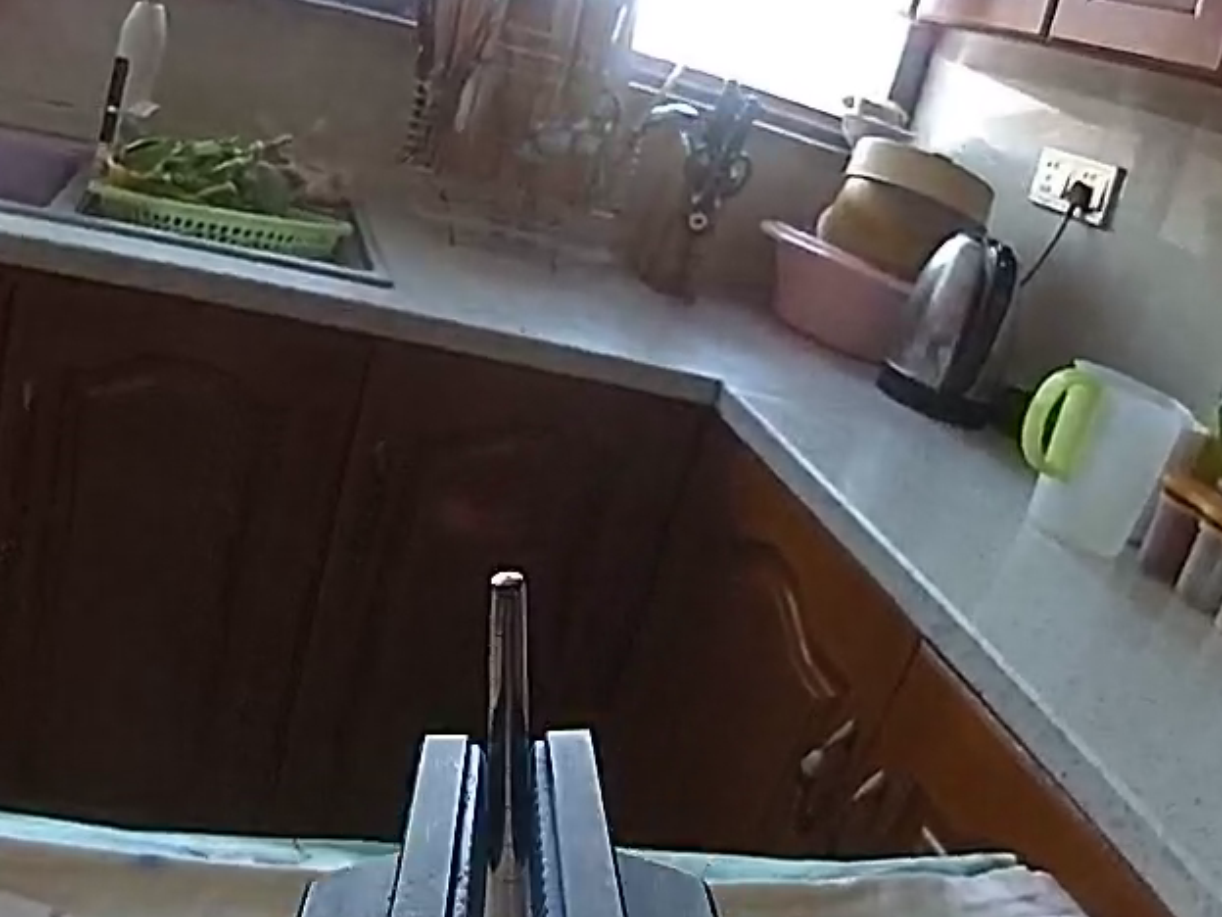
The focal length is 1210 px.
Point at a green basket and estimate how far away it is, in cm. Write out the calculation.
Location: (239, 230)
Opposite edges: (88, 206), (348, 241)
Size in pixels = √((348 − 88)² + (241 − 206)²) = 262 px
Actual size ≈ 28.0 cm
Depth = focal length × actual size / size in pixels = 1210 × 28.0 / 262 = 129.3 cm
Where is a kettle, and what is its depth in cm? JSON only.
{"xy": [968, 283], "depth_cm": 131.6}
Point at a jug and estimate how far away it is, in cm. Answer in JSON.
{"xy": [1099, 434], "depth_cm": 100.3}
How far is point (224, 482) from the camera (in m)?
1.182
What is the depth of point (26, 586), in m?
1.186
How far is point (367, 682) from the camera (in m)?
1.306
